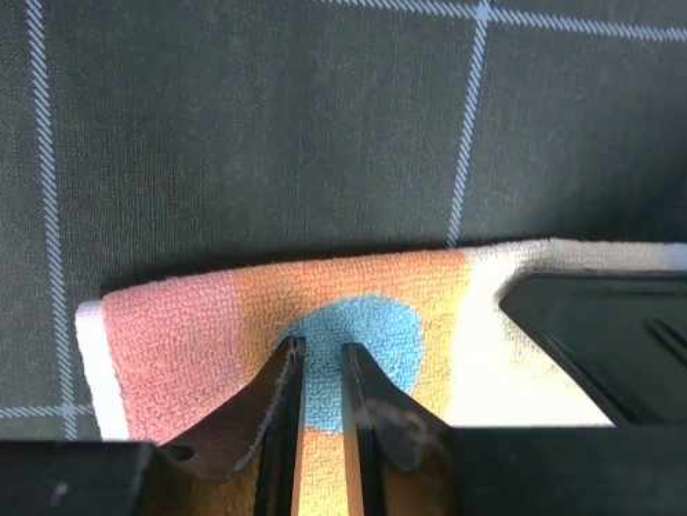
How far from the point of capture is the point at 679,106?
158 mm

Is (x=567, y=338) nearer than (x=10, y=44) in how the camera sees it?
No

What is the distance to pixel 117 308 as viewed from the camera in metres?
0.129

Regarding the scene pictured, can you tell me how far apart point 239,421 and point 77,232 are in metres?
0.074

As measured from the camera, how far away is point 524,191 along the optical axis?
6.09 inches

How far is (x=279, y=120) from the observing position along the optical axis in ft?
0.443

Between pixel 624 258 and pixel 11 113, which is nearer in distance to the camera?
pixel 11 113

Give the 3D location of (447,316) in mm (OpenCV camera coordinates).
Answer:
(29, 16, 151)

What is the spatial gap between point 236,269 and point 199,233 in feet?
0.043

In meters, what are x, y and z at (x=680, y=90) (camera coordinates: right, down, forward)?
(0.096, -0.047, 0.157)

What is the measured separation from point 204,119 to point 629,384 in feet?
0.400

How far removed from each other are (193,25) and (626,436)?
12.4 cm

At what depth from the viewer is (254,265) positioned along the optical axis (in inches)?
5.64

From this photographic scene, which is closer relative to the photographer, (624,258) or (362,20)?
(362,20)

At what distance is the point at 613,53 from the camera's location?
0.150 meters

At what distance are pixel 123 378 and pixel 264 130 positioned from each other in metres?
0.071

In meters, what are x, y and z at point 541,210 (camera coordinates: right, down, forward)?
(0.057, -0.014, 0.157)

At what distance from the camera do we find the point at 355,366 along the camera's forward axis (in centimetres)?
11.9

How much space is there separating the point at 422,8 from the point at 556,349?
9.3cm

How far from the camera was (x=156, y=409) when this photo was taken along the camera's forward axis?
13.6 cm

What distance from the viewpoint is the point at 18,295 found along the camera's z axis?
0.132m
